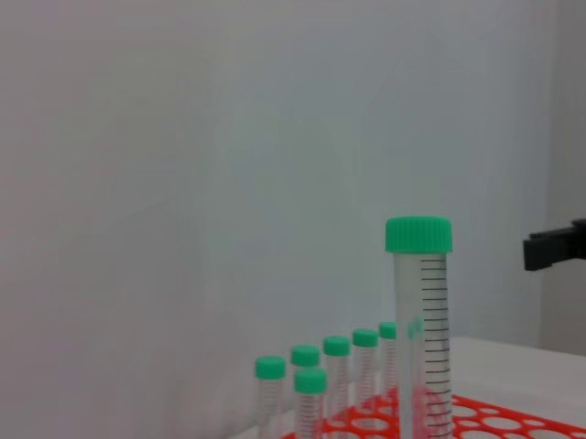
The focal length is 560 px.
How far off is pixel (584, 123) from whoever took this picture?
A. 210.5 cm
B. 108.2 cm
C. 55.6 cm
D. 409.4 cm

B. 108.2 cm

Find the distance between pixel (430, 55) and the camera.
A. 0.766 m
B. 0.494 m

A. 0.766 m

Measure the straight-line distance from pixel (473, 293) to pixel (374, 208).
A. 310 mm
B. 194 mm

A. 310 mm

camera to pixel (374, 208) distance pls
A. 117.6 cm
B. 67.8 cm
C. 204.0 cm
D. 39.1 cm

B. 67.8 cm

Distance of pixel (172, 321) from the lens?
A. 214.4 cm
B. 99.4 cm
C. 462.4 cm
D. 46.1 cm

D. 46.1 cm

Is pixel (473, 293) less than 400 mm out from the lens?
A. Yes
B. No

B. No

